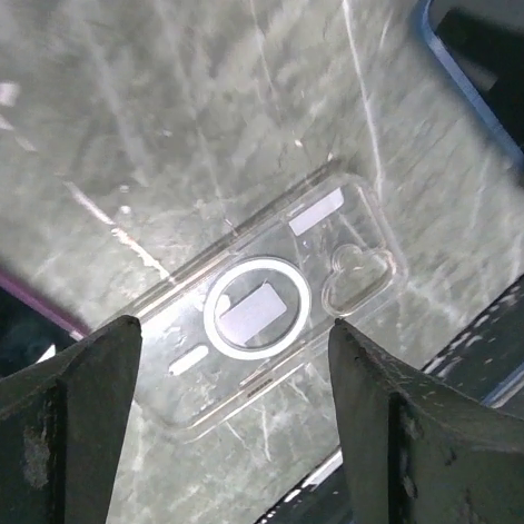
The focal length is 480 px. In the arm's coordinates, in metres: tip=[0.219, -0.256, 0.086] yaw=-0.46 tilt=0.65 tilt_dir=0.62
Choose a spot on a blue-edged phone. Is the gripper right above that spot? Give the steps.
Blue-edged phone: pixel (520, 55)
Where the gripper would land: (182, 256)
Gap right in the picture ≈ 0.161 m
Gap up in the picture ≈ 0.090 m
Picture right, in the arm's axes = (cos(yaw), sin(yaw)) = (cos(-0.46), sin(-0.46)) = (0.896, -0.444)
Picture up, in the arm's axes = (-sin(yaw), cos(yaw)) = (0.444, 0.896)
Move = gap right × picture right + gap up × picture up = 0.161 × (0.896, -0.444) + 0.090 × (0.444, 0.896) = (0.184, 0.009) m
Target = tip + move = (0.219, -0.256) + (0.184, 0.009) = (0.403, -0.247) m
Distance to move = √(0.184² + 0.009²) = 0.184 m
Lined up (within 0.02 m)? 0.184 ≥ 0.02, so no
